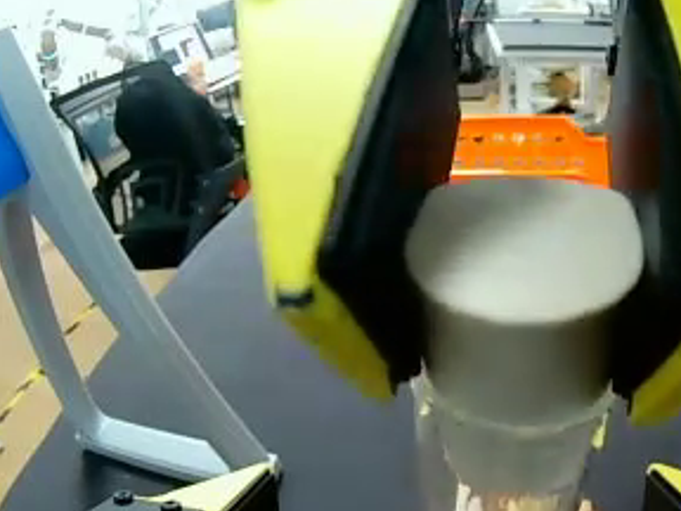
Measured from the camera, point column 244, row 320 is 42.5 centimetres away.
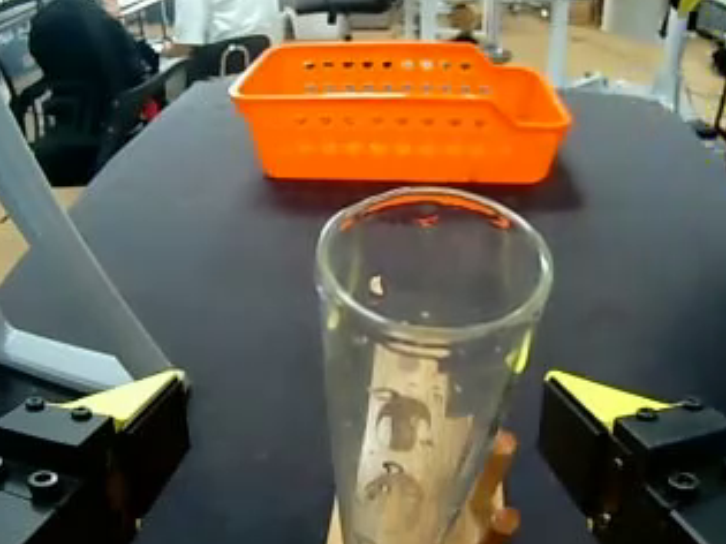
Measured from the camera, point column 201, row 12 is 134.3 centimetres away.
